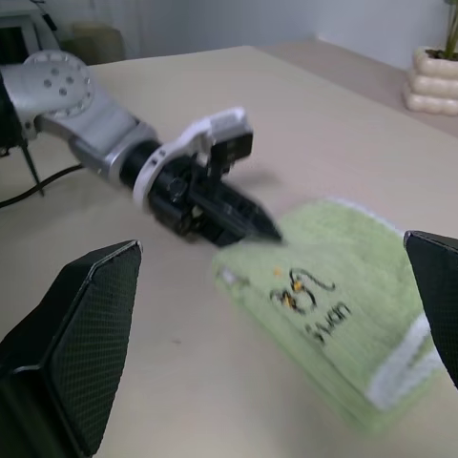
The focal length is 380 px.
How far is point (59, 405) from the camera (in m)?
0.06
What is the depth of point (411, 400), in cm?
22.6
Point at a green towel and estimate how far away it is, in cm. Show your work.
Position in the image: (332, 291)
Opposite edges: (280, 228), (428, 384)
Apparent size = sqrt((428 - 280)^2 + (384 - 228)^2) = 215 px
True size ≈ 16.7 cm
Distance from the camera = focal length * true size / apparent size = 380 * 16.7 / 215 = 29.5 cm
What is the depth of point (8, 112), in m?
0.27
